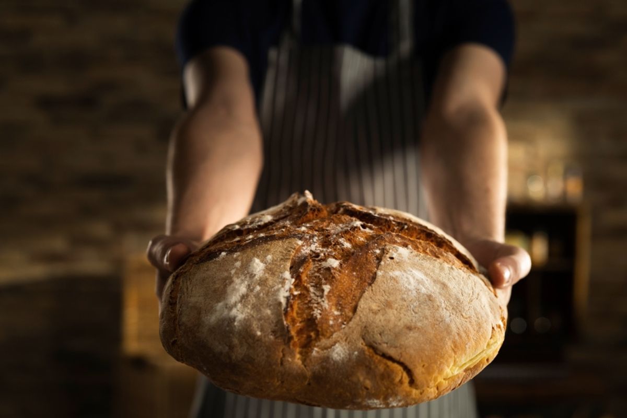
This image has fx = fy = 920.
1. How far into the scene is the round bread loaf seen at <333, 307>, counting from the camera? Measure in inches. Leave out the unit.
29.6
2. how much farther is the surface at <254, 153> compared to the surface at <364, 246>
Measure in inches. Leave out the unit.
11.8
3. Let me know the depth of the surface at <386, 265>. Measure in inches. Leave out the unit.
30.4
